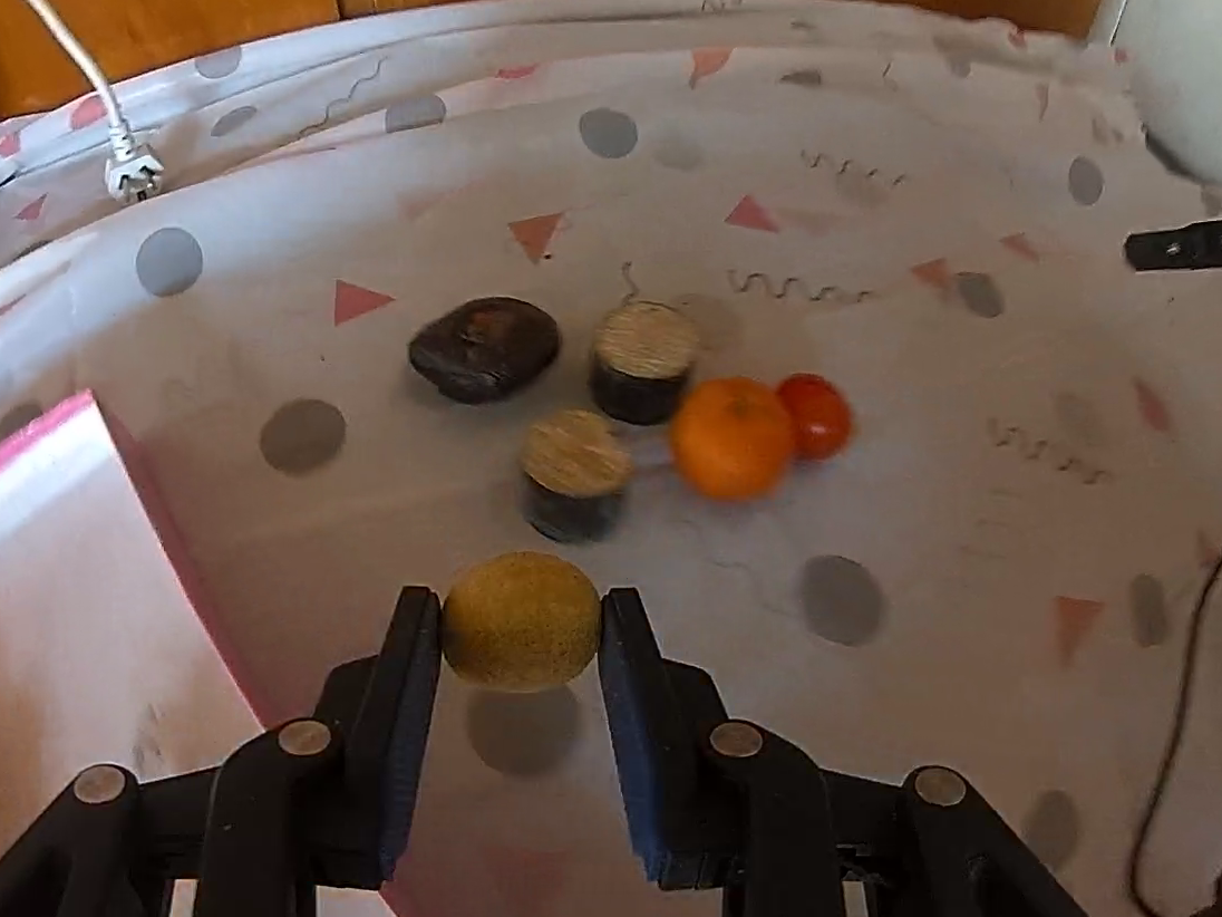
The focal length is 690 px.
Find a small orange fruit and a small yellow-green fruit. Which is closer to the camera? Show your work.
Small orange fruit: at (734, 427), depth: about 19.5 cm
Small yellow-green fruit: at (523, 618), depth: about 10.8 cm
Comparison: 10.8 < 19.5
Answer: small yellow-green fruit
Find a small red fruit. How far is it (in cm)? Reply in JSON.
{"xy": [814, 402], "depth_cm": 20.9}
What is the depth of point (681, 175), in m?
0.317
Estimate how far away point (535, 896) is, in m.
0.146
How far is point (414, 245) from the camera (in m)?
0.286
